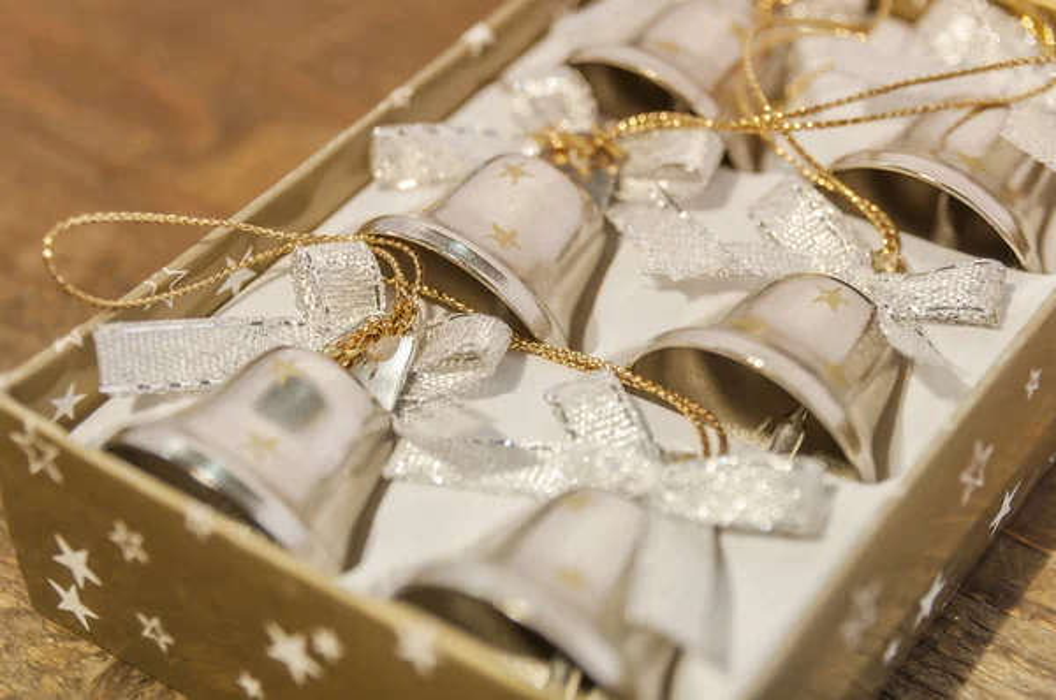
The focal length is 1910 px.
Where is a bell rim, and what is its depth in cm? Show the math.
Position in the image: (764, 368)
Opposite edges: (674, 329), (873, 444)
Span in pixels = √((873 − 674)² + (444 − 329)²) = 230 px
True span ≈ 2.9 cm
Distance from the camera = focal length × true span ÷ span in pixels = 1910 × 2.9 ÷ 230 = 24.1 cm
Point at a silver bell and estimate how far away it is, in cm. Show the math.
Position in the image: (275, 451)
Opposite edges: (120, 433), (381, 465)
Span in pixels = √((381 − 120)² + (465 − 433)²) = 263 px
True span ≈ 3.2 cm
Distance from the camera = focal length × true span ÷ span in pixels = 1910 × 3.2 ÷ 263 = 23.2 cm
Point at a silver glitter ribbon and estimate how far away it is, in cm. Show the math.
Position in the image: (622, 466)
Opposite edges: (400, 431), (822, 495)
Span in pixels = √((822 − 400)² + (495 − 431)²) = 427 px
True span ≈ 5.4 cm
Distance from the camera = focal length × true span ÷ span in pixels = 1910 × 5.4 ÷ 427 = 24.2 cm
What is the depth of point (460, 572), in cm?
21.8
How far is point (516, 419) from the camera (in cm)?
25.8
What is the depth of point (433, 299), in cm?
27.2
